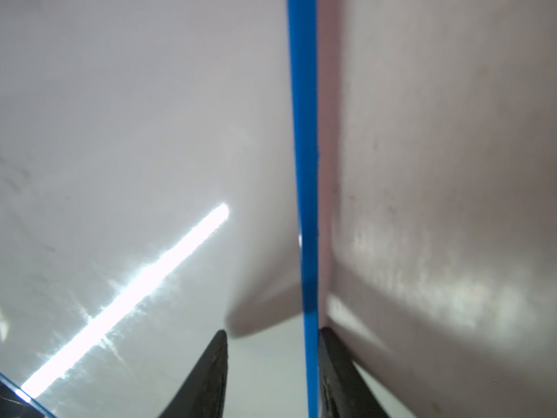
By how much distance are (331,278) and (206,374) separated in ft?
0.159

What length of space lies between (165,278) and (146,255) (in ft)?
0.041

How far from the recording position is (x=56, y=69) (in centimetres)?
6.6

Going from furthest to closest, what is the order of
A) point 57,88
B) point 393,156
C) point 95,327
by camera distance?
point 95,327 → point 57,88 → point 393,156

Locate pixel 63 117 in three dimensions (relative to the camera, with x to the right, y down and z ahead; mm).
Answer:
(-68, -27, 73)

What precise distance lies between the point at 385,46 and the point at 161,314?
12.4cm

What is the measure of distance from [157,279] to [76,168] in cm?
4.8

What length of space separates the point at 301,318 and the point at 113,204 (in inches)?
3.23

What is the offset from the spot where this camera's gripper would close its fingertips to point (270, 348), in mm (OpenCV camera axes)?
(-3, 10, 14)

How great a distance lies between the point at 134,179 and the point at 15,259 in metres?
0.095

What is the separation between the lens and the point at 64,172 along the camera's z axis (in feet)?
0.269

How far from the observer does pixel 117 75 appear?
0.207 ft

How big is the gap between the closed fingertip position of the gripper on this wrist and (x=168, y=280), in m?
0.050

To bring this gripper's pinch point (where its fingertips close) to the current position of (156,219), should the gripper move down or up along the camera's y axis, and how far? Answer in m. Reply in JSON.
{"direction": "up", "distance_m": 0.047}

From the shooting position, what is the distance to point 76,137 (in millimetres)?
75

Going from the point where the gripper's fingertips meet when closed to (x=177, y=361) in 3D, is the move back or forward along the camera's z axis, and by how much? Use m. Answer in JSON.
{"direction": "forward", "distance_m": 0.039}

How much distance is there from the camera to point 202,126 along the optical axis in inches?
2.45

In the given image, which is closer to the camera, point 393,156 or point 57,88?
point 393,156

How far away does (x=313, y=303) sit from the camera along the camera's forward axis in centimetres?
9.1

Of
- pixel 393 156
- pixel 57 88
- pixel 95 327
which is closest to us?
pixel 393 156

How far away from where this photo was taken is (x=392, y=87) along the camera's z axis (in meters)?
0.046

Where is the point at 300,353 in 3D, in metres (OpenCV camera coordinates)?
(0.010, 0.061, 0.106)

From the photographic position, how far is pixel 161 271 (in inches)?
3.72

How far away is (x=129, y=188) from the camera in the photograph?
77 mm

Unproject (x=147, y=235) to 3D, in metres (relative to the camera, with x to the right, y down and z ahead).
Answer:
(-0.048, 0.009, 0.085)

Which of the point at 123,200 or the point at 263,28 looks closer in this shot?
the point at 263,28

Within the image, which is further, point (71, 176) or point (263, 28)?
point (71, 176)
